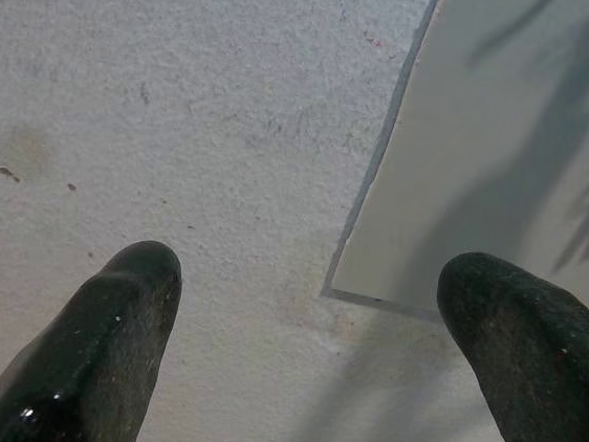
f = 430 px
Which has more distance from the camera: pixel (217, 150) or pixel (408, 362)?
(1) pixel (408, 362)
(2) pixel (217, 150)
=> 1
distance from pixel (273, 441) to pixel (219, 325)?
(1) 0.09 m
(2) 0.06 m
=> 1
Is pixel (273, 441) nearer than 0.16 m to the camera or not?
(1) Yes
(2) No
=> 2
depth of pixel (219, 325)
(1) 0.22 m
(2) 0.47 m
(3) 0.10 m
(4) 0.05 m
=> 1
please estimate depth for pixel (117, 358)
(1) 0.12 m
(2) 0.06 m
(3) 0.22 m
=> 2
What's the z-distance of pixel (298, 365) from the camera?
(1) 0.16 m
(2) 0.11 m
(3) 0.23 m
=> 3
